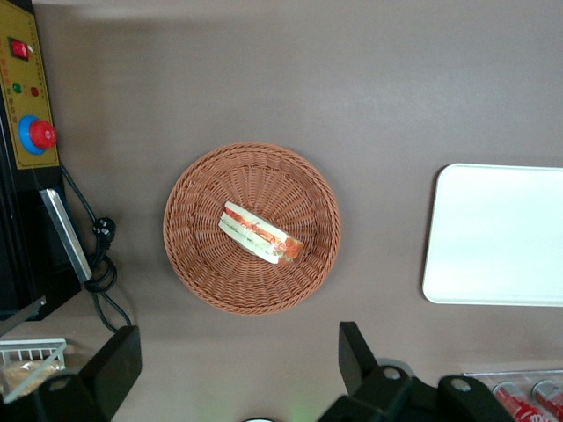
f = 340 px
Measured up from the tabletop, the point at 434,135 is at 0 millimeters.
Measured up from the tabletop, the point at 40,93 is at 35 millimeters.
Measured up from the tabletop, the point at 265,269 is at 17 millimeters.
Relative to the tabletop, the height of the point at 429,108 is 0 millimeters.
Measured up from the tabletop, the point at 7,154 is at 130 millimeters.
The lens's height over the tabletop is 606 millimeters.
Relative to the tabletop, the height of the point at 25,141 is 92 millimeters.
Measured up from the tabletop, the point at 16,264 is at 147 millimeters.
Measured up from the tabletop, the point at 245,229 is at 77 millimeters.
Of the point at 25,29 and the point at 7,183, the point at 7,183 is higher.
